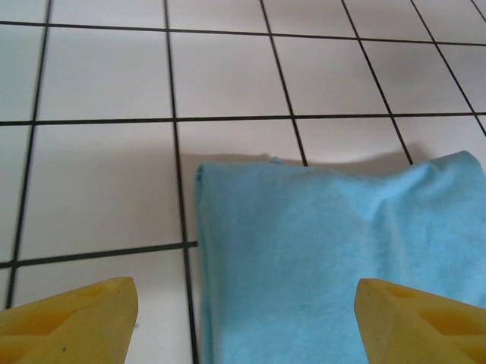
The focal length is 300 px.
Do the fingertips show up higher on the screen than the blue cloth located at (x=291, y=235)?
No.
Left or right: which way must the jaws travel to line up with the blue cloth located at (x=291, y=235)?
Right.
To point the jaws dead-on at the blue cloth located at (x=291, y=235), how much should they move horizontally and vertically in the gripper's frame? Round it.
3 cm right; 4 cm down.
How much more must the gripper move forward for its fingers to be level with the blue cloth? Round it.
Approx. 8 cm.
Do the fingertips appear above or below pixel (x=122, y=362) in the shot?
Above.
